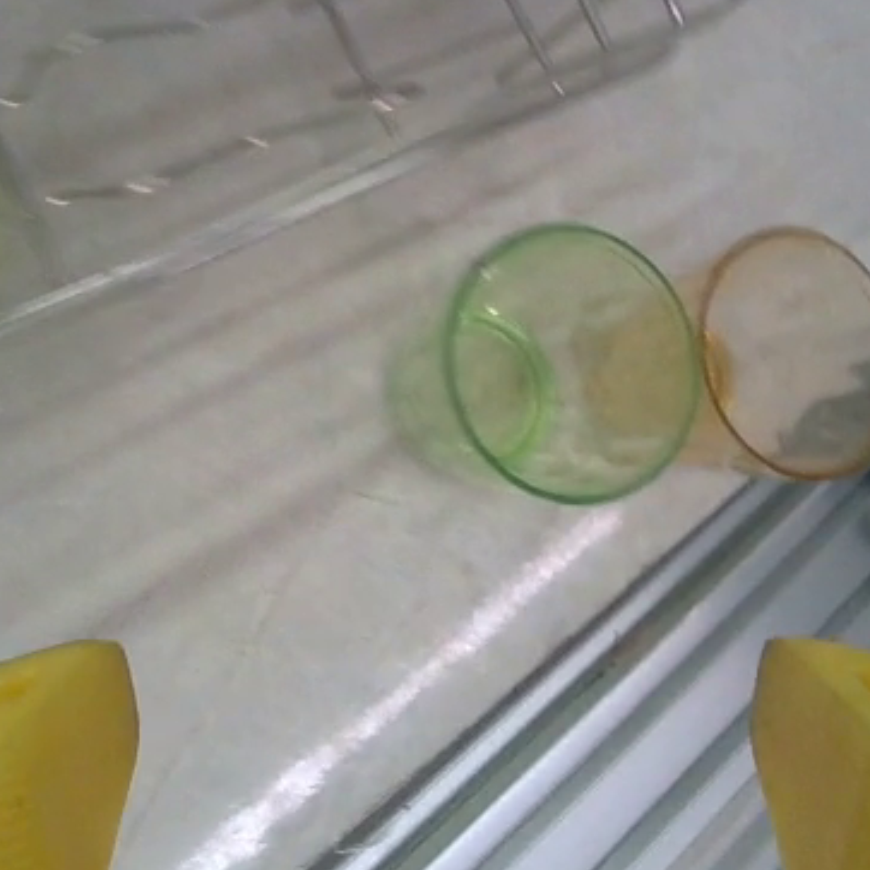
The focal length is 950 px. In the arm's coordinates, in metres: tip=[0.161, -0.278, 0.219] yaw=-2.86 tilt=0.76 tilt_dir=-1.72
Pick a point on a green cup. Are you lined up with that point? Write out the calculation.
Green cup: pixel (570, 364)
Where the gripper would land if it went straight down: (190, 596)
Error right in the picture ≈ 0.125 m
Error up in the picture ≈ 0.075 m
Picture right, in the arm's axes = (cos(yaw), sin(yaw)) = (cos(-2.86), sin(-2.86)) = (-0.961, -0.278)
Picture up, in the arm's axes = (-sin(yaw), cos(yaw)) = (0.278, -0.961)
Move = error right * picture right + error up * picture up = 0.125 * (-0.961, -0.278) + 0.075 * (0.278, -0.961) = (-0.099, -0.107) m
Goal = tip + move = (0.161, -0.278) + (-0.099, -0.107) = (0.062, -0.385) m
Length of the move = sqrt((-0.099)^2 + (-0.107)^2) = 0.146 m
Lined up (within 0.02 m)? 0.146 >= 0.02, so no
